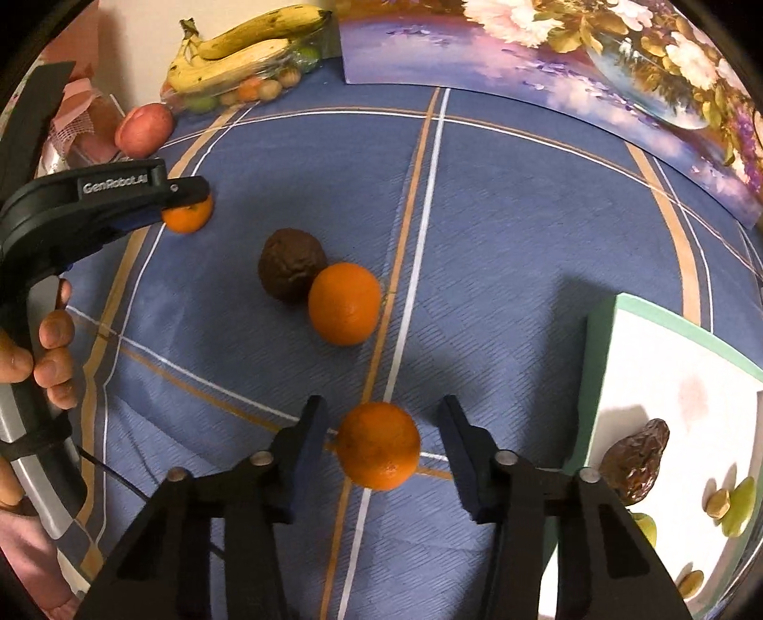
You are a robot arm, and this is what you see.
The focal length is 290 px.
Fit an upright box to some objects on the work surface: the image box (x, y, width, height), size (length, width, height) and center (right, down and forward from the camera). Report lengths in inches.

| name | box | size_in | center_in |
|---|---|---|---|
| orange fruit | [308, 263, 74, 83] | [1.2, 1.1, 1.1] | [-0.6, 0.0, 5.0] |

